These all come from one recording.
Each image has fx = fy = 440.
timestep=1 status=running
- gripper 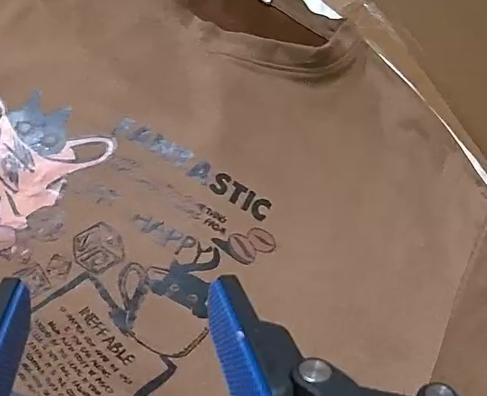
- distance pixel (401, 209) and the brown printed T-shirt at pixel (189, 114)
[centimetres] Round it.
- 18 cm.
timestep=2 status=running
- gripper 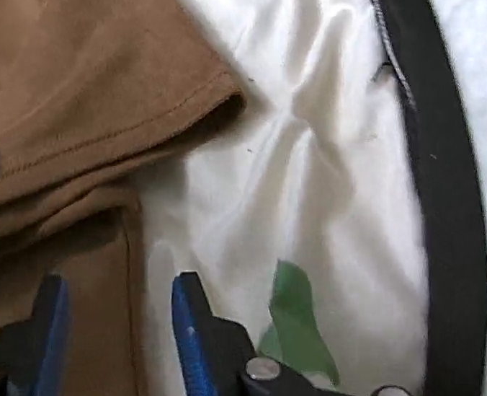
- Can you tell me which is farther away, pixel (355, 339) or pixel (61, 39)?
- Pixel (61, 39).
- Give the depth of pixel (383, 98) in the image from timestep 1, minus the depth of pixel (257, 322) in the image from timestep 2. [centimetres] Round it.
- 21 cm.
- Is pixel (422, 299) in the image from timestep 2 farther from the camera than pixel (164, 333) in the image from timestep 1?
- No.
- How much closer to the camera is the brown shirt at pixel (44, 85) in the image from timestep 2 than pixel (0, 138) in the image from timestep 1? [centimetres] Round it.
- 6 cm.
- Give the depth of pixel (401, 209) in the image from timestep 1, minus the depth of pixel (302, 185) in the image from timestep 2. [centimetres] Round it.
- 17 cm.
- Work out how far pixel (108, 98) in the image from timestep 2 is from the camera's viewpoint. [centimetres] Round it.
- 19 cm.
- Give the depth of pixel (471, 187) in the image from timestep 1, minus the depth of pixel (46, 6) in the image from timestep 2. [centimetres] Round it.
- 15 cm.
